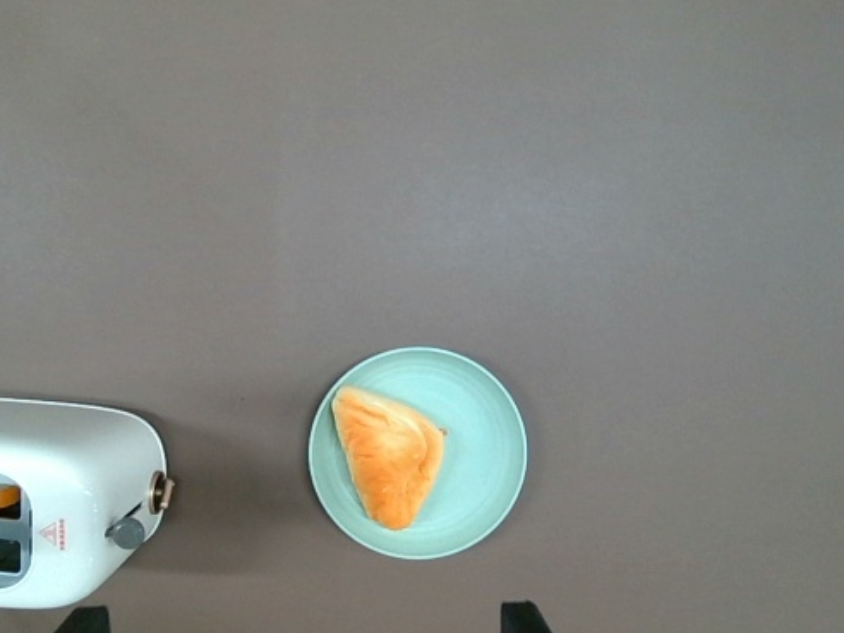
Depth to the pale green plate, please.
About 619 mm.

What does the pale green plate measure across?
About 203 mm.

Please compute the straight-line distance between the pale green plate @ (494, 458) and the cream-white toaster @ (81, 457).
About 359 mm.

